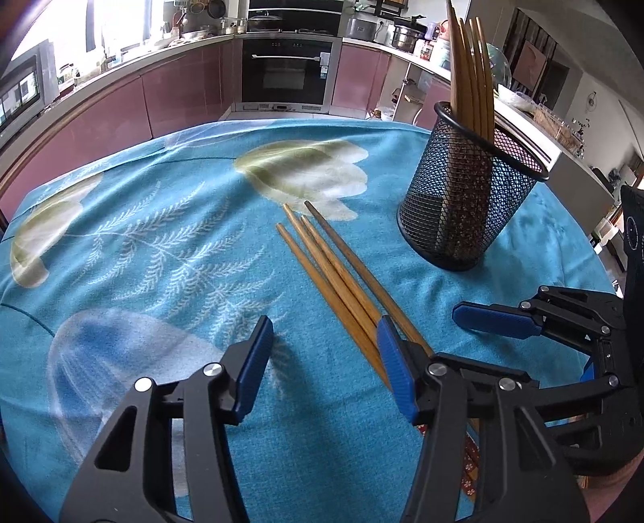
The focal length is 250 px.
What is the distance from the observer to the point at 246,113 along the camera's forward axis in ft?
6.195

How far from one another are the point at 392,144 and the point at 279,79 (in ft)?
6.951

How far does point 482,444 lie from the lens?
0.050 m

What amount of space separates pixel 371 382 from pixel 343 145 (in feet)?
0.751

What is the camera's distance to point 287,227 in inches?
6.68

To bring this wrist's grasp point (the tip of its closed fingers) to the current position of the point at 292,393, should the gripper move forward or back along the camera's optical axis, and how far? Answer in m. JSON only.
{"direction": "back", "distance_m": 0.023}

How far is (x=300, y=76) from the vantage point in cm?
172.0

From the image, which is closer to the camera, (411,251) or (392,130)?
(411,251)

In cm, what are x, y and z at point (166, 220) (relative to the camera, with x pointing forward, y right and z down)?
(15.6, -11.7, -3.0)

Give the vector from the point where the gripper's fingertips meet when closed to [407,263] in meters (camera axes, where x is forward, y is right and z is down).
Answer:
(0.035, 0.058, -0.033)

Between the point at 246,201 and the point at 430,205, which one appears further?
the point at 246,201

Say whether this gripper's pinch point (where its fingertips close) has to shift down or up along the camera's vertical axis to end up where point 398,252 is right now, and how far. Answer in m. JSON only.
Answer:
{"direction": "up", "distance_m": 0.041}

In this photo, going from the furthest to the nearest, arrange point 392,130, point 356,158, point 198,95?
point 198,95 > point 392,130 > point 356,158

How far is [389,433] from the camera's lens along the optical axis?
0.325ft

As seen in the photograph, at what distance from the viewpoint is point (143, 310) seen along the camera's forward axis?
0.383 ft

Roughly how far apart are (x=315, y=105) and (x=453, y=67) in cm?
226.7

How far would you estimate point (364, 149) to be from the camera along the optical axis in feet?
0.818

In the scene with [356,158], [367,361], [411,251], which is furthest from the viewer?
[356,158]

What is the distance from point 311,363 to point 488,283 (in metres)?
0.149

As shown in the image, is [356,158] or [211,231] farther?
[356,158]

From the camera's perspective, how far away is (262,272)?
0.146 meters

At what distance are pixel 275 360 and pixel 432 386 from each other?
0.255ft

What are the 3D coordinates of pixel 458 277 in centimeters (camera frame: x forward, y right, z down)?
(16.5, 10.0, 1.3)

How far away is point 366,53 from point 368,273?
7.405 ft

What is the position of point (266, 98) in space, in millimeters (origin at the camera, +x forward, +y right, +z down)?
(1875, -528, -1477)

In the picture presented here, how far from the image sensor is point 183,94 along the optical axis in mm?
940

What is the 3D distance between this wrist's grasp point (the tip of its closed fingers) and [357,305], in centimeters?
2.3
